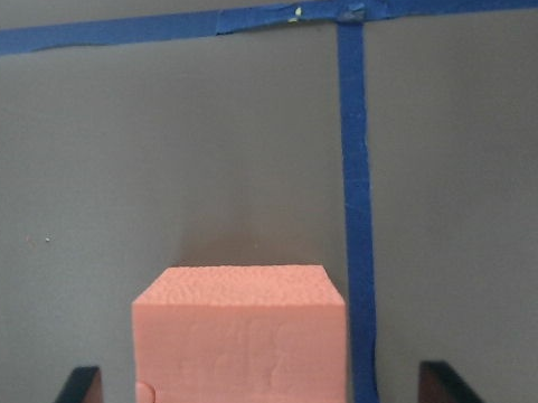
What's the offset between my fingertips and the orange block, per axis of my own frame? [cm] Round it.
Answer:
left by 1 centimetre; up by 2 centimetres; back by 2 centimetres
